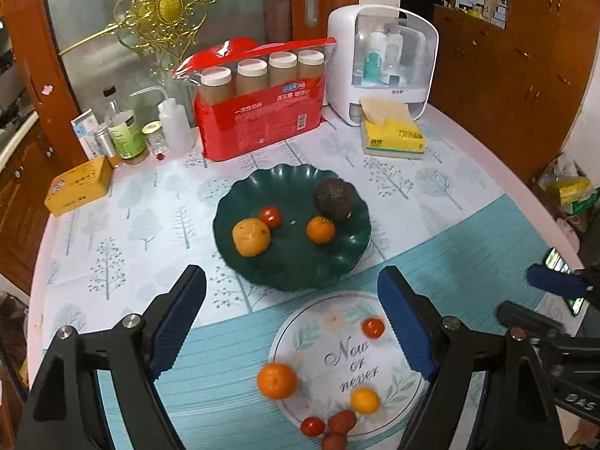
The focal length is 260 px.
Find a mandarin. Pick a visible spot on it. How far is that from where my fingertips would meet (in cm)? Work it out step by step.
Where the fingertips would meet: at (288, 268), depth ≈ 13.1 cm
Mandarin: at (321, 230), depth ≈ 36.4 cm
Forward = object depth - fingertip depth = 36.4 - 13.1 = 23.3 cm
Right of the fingertips ≈ 4.6 cm
Down from the fingertips ≈ 0.6 cm
Total distance = sqrt(forward^2 + right^2 + down^2) = sqrt(23.3^2 + 4.6^2 + 0.6^2) = 23.8 cm
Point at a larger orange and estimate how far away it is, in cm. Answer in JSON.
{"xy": [277, 380], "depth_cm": 23.0}
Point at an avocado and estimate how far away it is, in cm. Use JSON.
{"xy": [335, 199], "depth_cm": 38.0}
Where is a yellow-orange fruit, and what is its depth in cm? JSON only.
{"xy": [251, 237], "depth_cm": 34.4}
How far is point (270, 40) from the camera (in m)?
0.603
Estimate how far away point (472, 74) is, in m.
1.457
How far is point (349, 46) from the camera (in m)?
0.455
